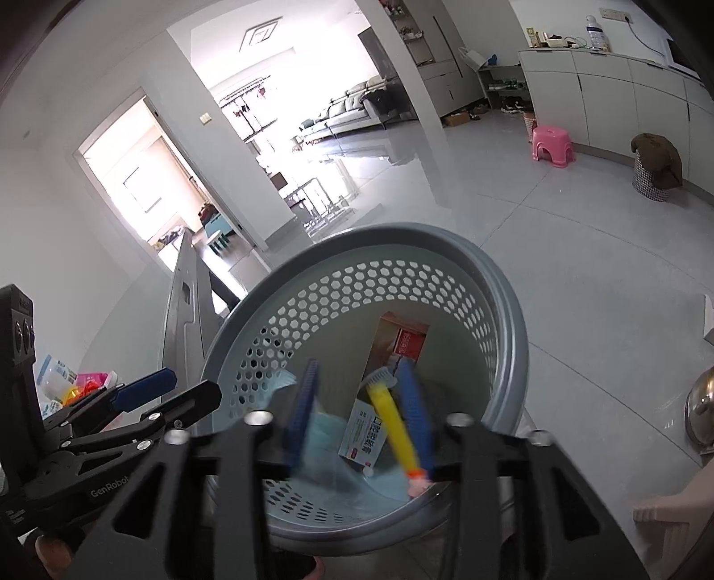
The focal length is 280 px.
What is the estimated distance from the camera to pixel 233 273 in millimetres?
2430

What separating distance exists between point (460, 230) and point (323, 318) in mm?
1269

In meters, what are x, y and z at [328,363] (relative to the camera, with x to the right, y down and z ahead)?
(-0.037, 0.073, 0.329)

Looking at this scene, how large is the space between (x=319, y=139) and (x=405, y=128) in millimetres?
3054

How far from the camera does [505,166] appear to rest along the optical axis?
1587 millimetres

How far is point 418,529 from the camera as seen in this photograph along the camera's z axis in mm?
84

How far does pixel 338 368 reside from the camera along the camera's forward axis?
1.092 feet

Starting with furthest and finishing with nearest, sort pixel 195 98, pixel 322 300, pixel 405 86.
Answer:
1. pixel 405 86
2. pixel 195 98
3. pixel 322 300

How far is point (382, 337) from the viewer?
0.30m

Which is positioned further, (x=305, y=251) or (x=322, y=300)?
(x=322, y=300)

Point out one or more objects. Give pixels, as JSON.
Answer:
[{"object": "yellow foam dart", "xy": [395, 428]}]

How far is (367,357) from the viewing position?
331 millimetres

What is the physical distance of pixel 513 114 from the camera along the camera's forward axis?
7.463 ft

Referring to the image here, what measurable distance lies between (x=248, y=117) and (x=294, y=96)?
1.21 m

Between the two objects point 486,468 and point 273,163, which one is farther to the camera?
point 273,163

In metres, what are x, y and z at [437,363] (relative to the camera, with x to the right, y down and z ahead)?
(0.079, 0.060, 0.266)

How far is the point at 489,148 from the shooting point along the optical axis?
6.179 ft

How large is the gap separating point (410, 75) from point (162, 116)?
265.8cm
